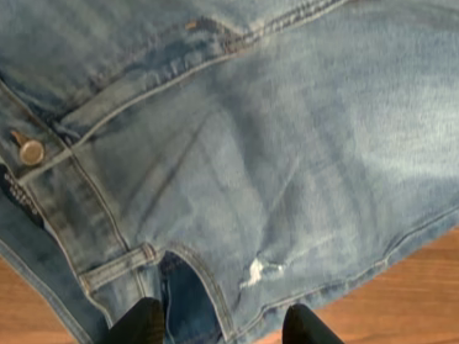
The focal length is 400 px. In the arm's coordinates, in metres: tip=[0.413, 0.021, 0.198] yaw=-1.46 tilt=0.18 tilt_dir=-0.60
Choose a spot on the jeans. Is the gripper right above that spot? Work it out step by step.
Jeans: at (204, 126)
Spot straight below the gripper: (192, 136)
Offset right in the picture ≈ 0.009 m
Offset up in the picture ≈ 0.007 m
Picture right, in the arm's axes = (cos(yaw), sin(yaw)) = (cos(-1.46), sin(-1.46)) = (0.111, -0.994)
Picture up, in the arm's axes = (-sin(yaw), cos(yaw)) = (0.994, 0.111)
Move = offset right × picture right + offset up × picture up = 0.009 × (0.111, -0.994) + 0.007 × (0.994, 0.111) = (0.008, -0.008) m
Target = tip + move = (0.413, 0.021) + (0.008, -0.008) = (0.421, 0.013) m
Length of the move = √(0.008² + (-0.008)²) = 0.011 m
Lined up (within 0.02 m)? 0.011 < 0.02, so yes
